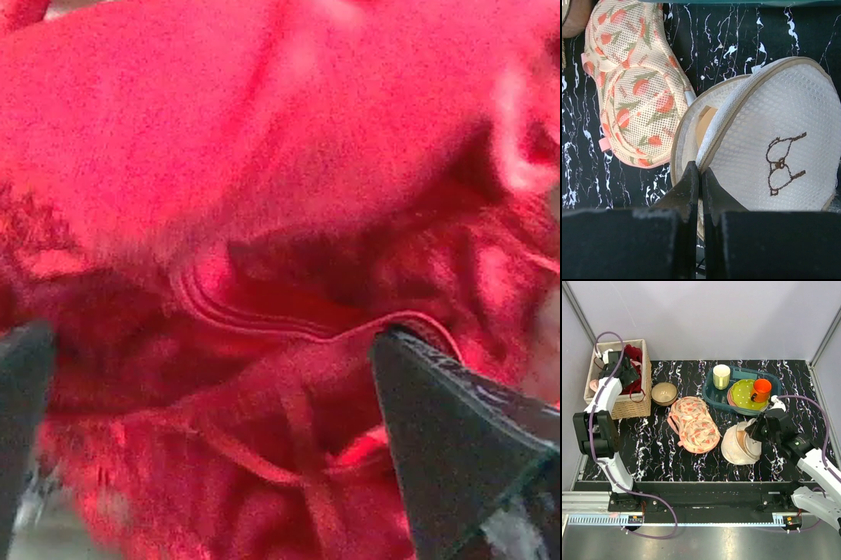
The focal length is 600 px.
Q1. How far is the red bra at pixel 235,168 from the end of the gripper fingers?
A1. 59 millimetres.

